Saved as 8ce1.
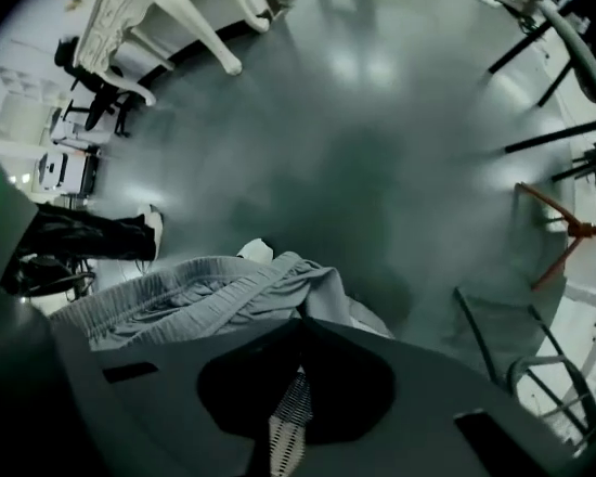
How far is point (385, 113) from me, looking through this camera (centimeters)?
Around 41.6 cm
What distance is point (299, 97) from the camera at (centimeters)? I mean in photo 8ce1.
Around 50.3 cm
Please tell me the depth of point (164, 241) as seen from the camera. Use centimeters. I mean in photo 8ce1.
Around 78.2 cm
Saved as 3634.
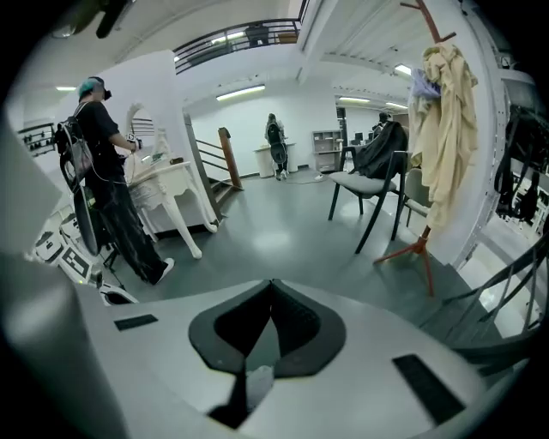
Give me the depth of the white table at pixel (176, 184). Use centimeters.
Around 85.9 cm
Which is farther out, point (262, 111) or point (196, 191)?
Point (262, 111)
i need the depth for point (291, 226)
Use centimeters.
Around 117.8 cm
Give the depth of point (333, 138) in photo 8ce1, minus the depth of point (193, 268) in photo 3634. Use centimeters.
-42.3 cm
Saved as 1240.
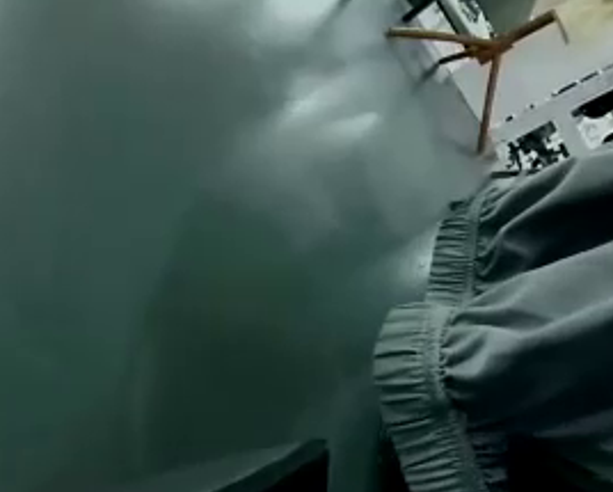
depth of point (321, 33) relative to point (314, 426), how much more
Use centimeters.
Around 26.9 cm
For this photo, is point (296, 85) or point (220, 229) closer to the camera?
Point (220, 229)
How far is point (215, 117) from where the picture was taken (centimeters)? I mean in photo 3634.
Around 280.2 cm
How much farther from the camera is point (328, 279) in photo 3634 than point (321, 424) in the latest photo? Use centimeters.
40.9 cm
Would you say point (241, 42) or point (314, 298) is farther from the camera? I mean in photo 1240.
Point (241, 42)
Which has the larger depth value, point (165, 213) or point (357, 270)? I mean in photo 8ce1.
Point (165, 213)
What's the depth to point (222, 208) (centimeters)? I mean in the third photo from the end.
Around 62.4 cm
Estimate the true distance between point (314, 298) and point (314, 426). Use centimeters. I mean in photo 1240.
Around 10.3 cm
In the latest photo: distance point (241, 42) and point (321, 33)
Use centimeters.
Around 20.1 cm
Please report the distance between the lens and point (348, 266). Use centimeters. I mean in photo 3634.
Around 69.5 cm
